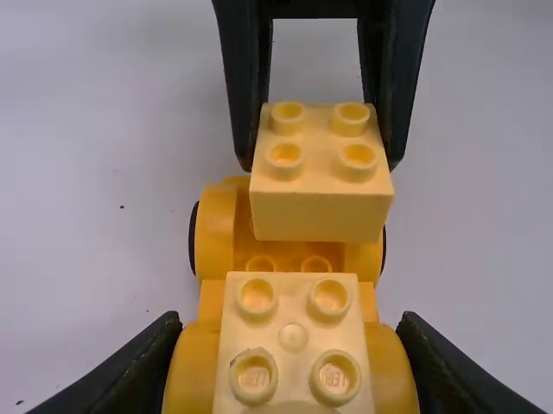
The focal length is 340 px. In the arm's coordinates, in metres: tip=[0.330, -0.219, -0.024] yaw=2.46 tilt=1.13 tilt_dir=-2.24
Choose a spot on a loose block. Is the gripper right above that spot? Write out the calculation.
Loose block: pixel (320, 178)
Going straight down, the gripper lands at: (285, 332)
Gap right in the picture ~ 0.010 m
Gap up in the picture ~ 0.023 m
Picture right, in the arm's axes = (cos(yaw), sin(yaw)) = (cos(2.46), sin(2.46)) = (-0.777, 0.630)
Picture up, in the arm's axes = (-sin(yaw), cos(yaw)) = (-0.630, -0.777)
Move = gap right * picture right + gap up * picture up = 0.010 * (-0.777, 0.630) + 0.023 * (-0.630, -0.777) = (-0.022, -0.012) m
Target = tip + move = (0.330, -0.219) + (-0.022, -0.012) = (0.308, -0.231) m
Length of the move = sqrt((-0.022)**2 + (-0.012)**2) = 0.025 m
Lined up (within 0.02 m)? 0.025 >= 0.02, so no
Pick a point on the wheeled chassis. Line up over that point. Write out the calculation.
Wheeled chassis: pixel (285, 254)
Going straight down, the gripper lands at: (285, 332)
Gap right in the picture ~ 0.001 m
Gap up in the picture ~ 0.023 m
Picture right, in the arm's axes = (cos(yaw), sin(yaw)) = (cos(2.46), sin(2.46)) = (-0.777, 0.630)
Picture up, in the arm's axes = (-sin(yaw), cos(yaw)) = (-0.630, -0.777)
Move = gap right * picture right + gap up * picture up = 0.001 * (-0.777, 0.630) + 0.023 * (-0.630, -0.777) = (-0.015, -0.017) m
Target = tip + move = (0.330, -0.219) + (-0.015, -0.017) = (0.315, -0.236) m
Length of the move = sqrt((-0.015)**2 + (-0.017)**2) = 0.023 m
Lined up already (within 0.02 m)? 0.023 >= 0.02, so no
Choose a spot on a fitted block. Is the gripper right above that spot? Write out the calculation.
Fitted block: pixel (295, 341)
Going straight down, the gripper lands at: (285, 332)
Gap right in the picture ~ 0.003 m
Gap up in the picture ~ -0.010 m
Picture right, in the arm's axes = (cos(yaw), sin(yaw)) = (cos(2.46), sin(2.46)) = (-0.777, 0.630)
Picture up, in the arm's axes = (-sin(yaw), cos(yaw)) = (-0.630, -0.777)
Move = gap right * picture right + gap up * picture up = 0.003 * (-0.777, 0.630) + (-0.010) * (-0.630, -0.777) = (0.004, 0.010) m
Target = tip + move = (0.330, -0.219) + (0.004, 0.010) = (0.334, -0.209) m
Length of the move = sqrt(0.004**2 + 0.010**2) = 0.011 m
Lined up (within 0.02 m)? 0.011 < 0.02, so yes
